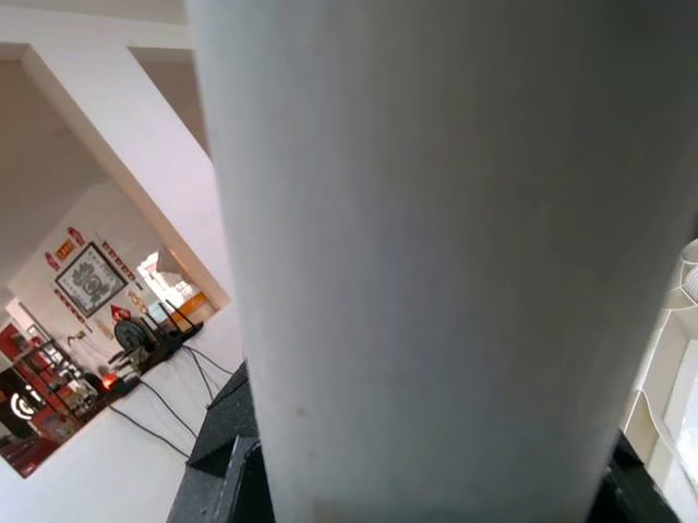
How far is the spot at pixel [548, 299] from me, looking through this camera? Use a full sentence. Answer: In camera coordinates, the spot at pixel [548, 299] has a depth of 47 millimetres.
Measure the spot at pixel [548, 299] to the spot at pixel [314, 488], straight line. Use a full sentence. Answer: The direct distance between the spot at pixel [548, 299] and the spot at pixel [314, 488] works out to 40 millimetres.
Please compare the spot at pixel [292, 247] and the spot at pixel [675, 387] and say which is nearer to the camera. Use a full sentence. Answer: Measured from the camera, the closer of the spot at pixel [292, 247] and the spot at pixel [675, 387] is the spot at pixel [292, 247].
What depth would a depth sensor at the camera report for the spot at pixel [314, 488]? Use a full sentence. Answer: The distance from the camera to the spot at pixel [314, 488] comes out to 61 millimetres.
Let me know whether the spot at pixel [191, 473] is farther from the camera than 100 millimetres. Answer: nope
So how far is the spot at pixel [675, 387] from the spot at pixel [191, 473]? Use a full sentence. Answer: The spot at pixel [675, 387] and the spot at pixel [191, 473] sit about 417 millimetres from each other.
